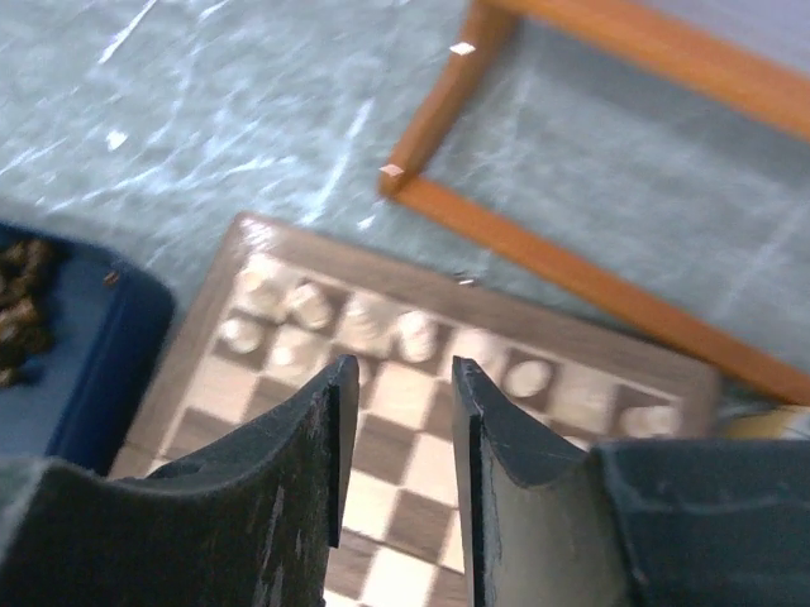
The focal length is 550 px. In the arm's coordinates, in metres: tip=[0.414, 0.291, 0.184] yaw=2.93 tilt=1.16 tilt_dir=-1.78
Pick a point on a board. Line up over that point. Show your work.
Board: pixel (619, 388)
Where the gripper would land: (418, 416)
Offset right in the picture ≈ 0.107 m
Offset up in the picture ≈ 0.014 m
Picture right, in the arm's axes = (cos(yaw), sin(yaw)) = (cos(2.93), sin(2.93)) = (-0.978, 0.210)
Picture up, in the arm's axes = (-sin(yaw), cos(yaw)) = (-0.210, -0.978)
Move = offset right × picture right + offset up × picture up = 0.107 × (-0.978, 0.210) + 0.014 × (-0.210, -0.978) = (-0.108, 0.009) m
New position = tip + move = (0.414, 0.291) + (-0.108, 0.009) = (0.306, 0.300) m
Distance to move = √((-0.108)² + 0.009²) = 0.108 m
Lined up before the move (within 0.02 m)? 0.108 ≥ 0.02, so no
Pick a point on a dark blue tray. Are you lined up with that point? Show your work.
Dark blue tray: pixel (63, 416)
Where the gripper would land: (418, 416)
Offset right in the picture ≈ -0.173 m
Offset up in the picture ≈ -0.004 m
Picture right, in the arm's axes = (cos(yaw), sin(yaw)) = (cos(2.93), sin(2.93)) = (-0.978, 0.210)
Picture up, in the arm's axes = (-sin(yaw), cos(yaw)) = (-0.210, -0.978)
Move = offset right × picture right + offset up × picture up = -0.173 × (-0.978, 0.210) + (-0.004) × (-0.210, -0.978) = (0.170, -0.032) m
New position = tip + move = (0.414, 0.291) + (0.170, -0.032) = (0.584, 0.259) m
Distance to move = √(0.170² + (-0.032)²) = 0.173 m
Lined up (within 0.02 m)? 0.173 ≥ 0.02, so no
